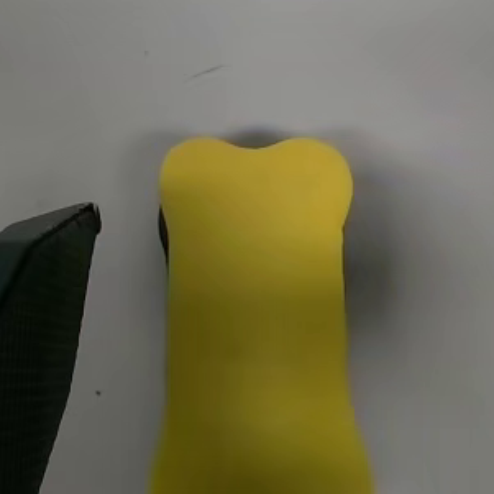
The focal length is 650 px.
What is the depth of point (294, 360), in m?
0.112
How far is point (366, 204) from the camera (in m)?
0.139
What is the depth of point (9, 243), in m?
0.077
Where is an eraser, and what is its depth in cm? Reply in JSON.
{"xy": [258, 335], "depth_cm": 11.3}
